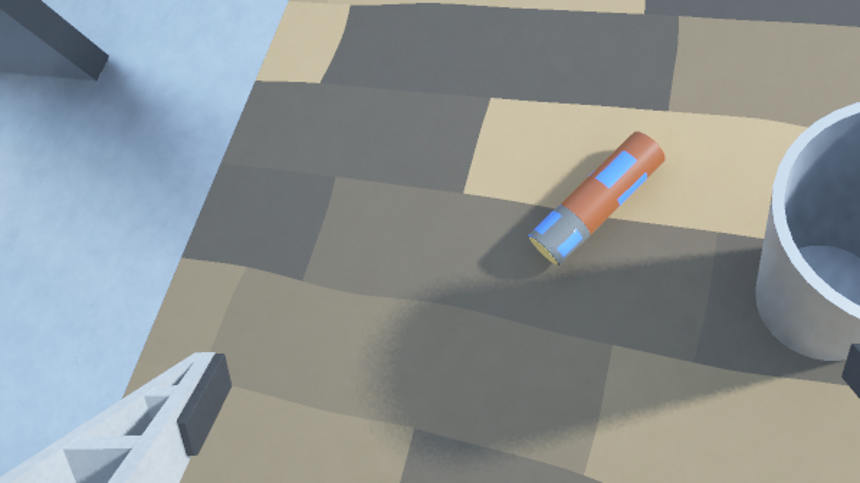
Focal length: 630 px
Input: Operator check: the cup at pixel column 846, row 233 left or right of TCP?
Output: It's right for the cup at pixel column 846, row 233.
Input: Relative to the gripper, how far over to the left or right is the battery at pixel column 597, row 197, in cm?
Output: Approximately 4.5 cm right.
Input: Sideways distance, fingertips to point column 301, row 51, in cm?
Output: 10.3 cm left, approximately.
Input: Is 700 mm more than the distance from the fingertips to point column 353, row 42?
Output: Yes
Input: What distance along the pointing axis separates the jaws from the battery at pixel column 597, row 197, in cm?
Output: It's 16.0 cm.
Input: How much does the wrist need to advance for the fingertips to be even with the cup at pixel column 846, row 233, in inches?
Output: Approximately 5.1 in.
